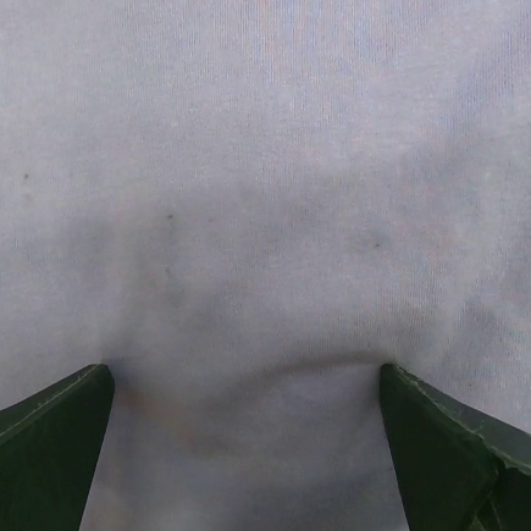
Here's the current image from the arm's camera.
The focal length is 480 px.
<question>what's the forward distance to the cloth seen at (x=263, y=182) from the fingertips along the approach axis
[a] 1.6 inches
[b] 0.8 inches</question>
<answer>a</answer>
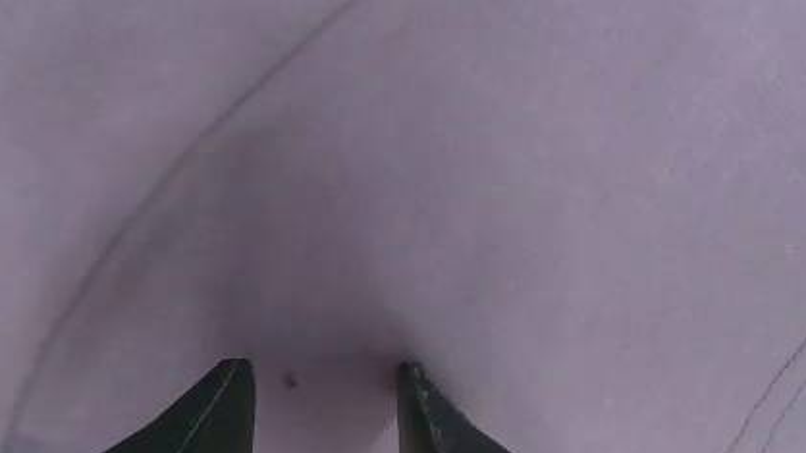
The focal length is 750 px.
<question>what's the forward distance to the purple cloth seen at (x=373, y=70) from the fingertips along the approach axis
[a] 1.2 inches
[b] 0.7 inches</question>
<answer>a</answer>
